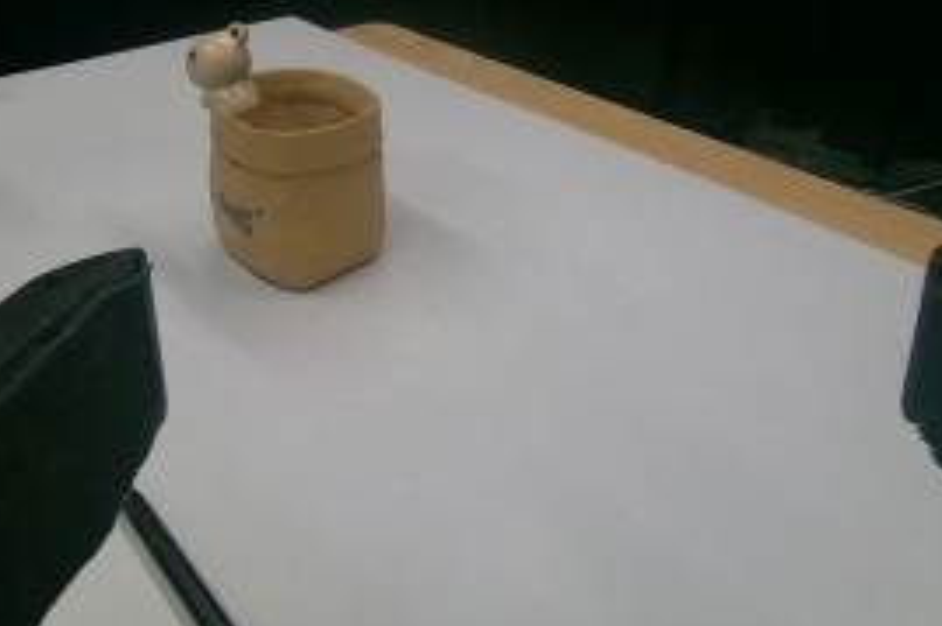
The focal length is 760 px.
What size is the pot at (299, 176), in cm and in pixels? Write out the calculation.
Actual span ~ 10.5 cm
Opposite edges: (280, 67), (318, 284)
Span in pixels = sqrt((318 - 280)**2 + (284 - 67)**2) = 220 px
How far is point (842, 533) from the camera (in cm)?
24.1
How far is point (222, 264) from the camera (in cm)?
35.7
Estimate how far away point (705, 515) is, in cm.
24.5
